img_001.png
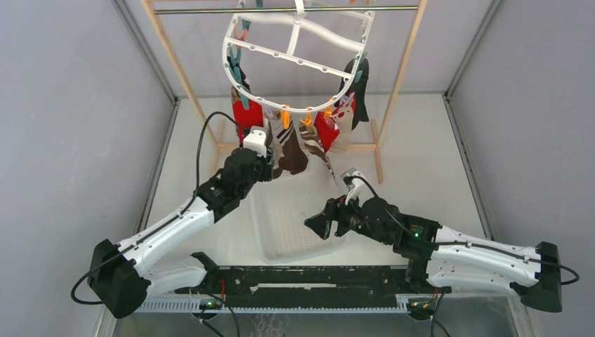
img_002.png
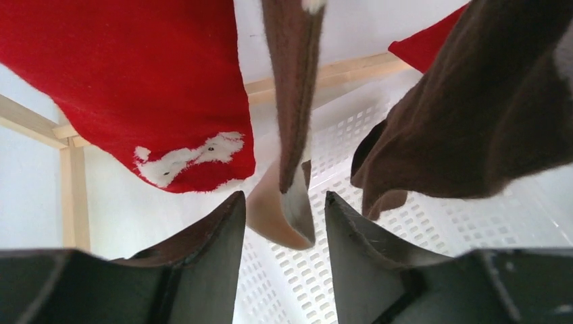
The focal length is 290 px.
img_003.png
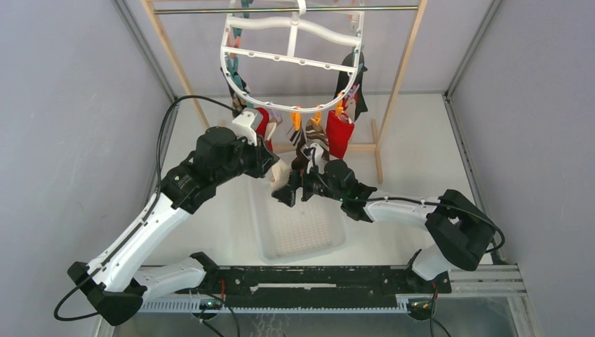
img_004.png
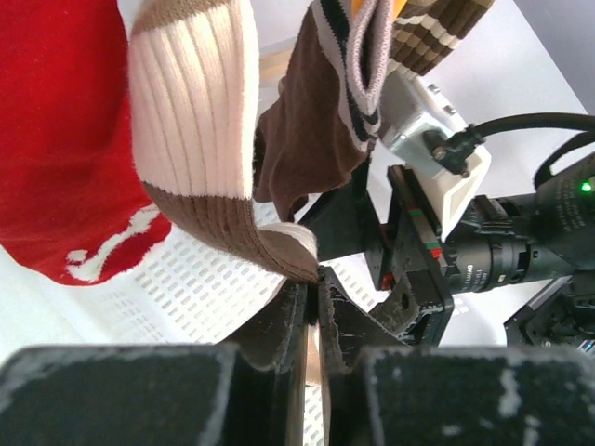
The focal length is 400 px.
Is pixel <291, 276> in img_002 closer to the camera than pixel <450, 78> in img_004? yes
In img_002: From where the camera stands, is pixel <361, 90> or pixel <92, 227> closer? pixel <361, 90>
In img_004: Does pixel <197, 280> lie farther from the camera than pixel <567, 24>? no
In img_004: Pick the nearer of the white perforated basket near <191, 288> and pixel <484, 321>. the white perforated basket near <191, 288>
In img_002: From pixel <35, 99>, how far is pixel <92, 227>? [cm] 19.2 cm
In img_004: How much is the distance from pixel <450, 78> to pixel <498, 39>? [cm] 13.4 cm
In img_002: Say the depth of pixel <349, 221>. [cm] 10.0 cm
